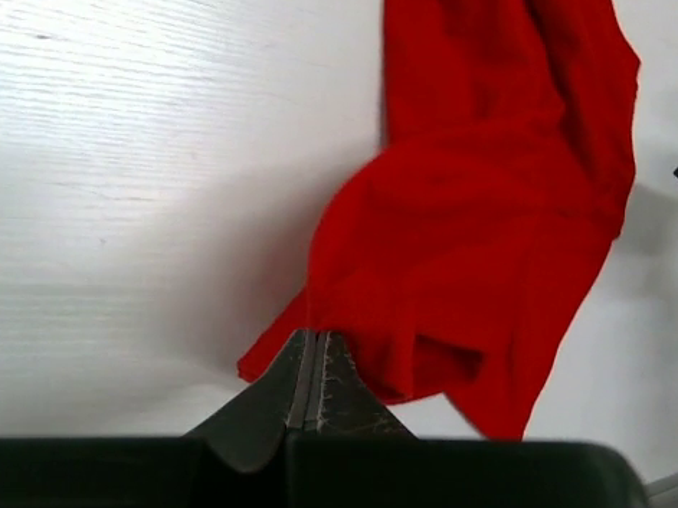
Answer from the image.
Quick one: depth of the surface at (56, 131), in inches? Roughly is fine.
9

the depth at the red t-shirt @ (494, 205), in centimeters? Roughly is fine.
35

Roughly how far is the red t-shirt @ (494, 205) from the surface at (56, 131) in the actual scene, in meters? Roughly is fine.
0.24

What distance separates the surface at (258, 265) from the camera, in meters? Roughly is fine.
0.29

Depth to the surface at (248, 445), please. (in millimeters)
73

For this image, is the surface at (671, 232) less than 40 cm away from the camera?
No.

